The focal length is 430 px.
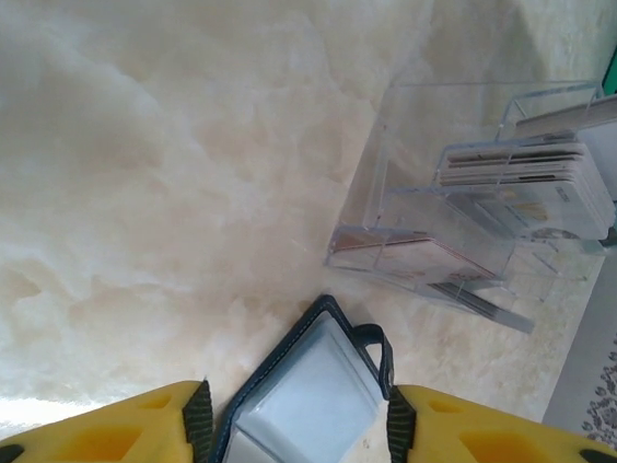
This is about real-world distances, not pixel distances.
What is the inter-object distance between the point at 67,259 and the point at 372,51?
0.17 meters

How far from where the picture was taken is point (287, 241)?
0.21m

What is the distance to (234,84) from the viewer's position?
0.561 feet

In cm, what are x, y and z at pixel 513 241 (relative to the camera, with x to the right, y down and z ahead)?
(12.1, 0.6, 25.5)

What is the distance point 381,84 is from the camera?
9.02 inches

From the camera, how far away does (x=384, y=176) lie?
0.814 ft

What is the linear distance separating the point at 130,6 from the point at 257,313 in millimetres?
135

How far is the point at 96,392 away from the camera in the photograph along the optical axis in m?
0.16

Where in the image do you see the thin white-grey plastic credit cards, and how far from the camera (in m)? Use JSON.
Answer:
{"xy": [523, 173], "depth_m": 0.176}

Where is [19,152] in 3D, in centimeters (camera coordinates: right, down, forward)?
(-8.7, -2.4, 12.7)

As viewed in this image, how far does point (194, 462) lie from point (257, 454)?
6.17 inches

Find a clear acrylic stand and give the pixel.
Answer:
[426,123]

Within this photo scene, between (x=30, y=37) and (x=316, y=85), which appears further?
(x=316, y=85)

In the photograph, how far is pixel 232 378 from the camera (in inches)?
8.03

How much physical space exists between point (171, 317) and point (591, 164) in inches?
7.15

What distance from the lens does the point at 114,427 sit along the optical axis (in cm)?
6.9

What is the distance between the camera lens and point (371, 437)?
30.9cm

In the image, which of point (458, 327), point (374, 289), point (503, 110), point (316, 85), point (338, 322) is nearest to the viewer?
point (316, 85)

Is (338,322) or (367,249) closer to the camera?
(367,249)
